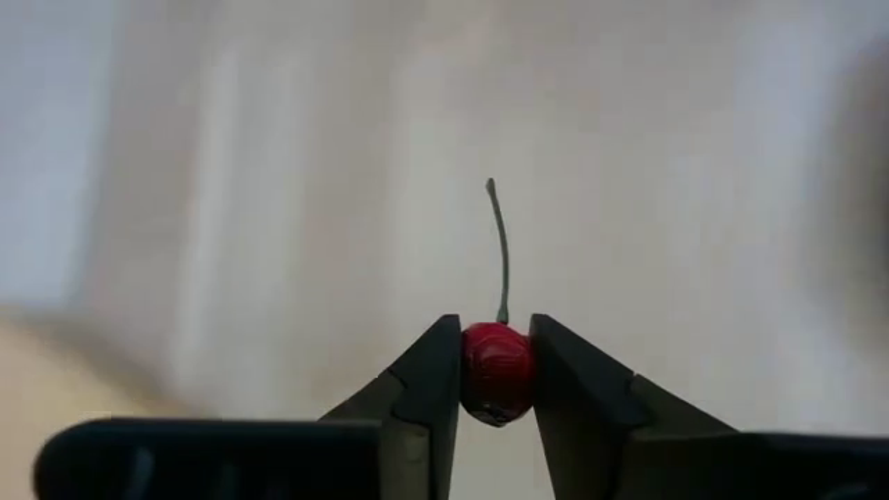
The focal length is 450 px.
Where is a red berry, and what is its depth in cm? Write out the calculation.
Location: (497, 360)
Endpoints: (497, 322), (497, 425)
Size in the image = 425 - 322 = 103 px
Actual size ≈ 2.1 cm
Distance = focal length × actual size / size in the image = 450 × 2.1 / 103 = 9.2 cm
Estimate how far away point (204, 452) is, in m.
0.035
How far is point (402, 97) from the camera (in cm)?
22.2
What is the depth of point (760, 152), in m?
0.229
